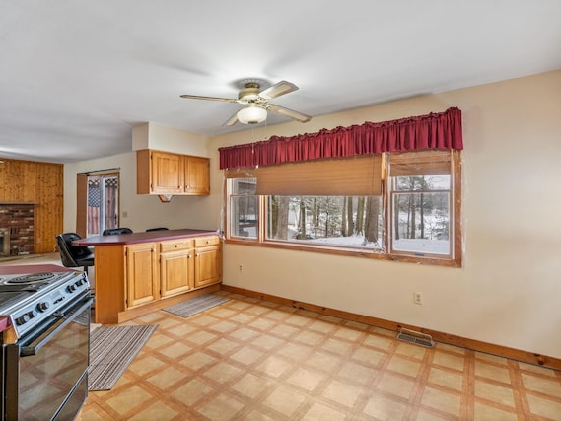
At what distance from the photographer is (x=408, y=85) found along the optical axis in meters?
2.68

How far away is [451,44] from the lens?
6.56ft

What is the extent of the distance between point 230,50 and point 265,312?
2857 millimetres

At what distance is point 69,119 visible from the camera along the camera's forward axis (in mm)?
3767

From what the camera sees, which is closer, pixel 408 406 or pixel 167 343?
pixel 408 406

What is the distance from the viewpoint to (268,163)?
156 inches

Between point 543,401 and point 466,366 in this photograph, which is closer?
point 543,401

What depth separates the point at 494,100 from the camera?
8.55 ft

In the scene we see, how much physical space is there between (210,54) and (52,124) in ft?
10.4

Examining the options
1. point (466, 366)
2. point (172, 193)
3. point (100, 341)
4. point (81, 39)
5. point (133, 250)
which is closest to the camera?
point (81, 39)

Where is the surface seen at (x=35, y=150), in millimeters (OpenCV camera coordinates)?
(-4775, -1174, 5800)

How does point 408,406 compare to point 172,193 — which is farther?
point 172,193

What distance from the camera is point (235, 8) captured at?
5.35 ft

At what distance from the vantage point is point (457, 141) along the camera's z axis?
106 inches

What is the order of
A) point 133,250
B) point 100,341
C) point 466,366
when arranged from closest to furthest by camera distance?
point 466,366, point 100,341, point 133,250

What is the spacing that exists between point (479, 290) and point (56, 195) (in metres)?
8.97

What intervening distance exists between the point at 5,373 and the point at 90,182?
697cm

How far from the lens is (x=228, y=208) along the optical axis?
451 cm

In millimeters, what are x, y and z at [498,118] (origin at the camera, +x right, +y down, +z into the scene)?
(1915, -806, 2592)

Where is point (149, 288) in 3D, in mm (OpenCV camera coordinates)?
(-1591, 944, 3596)

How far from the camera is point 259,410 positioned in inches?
76.0

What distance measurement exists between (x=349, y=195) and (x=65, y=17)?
8.99ft

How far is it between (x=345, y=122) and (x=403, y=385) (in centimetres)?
262
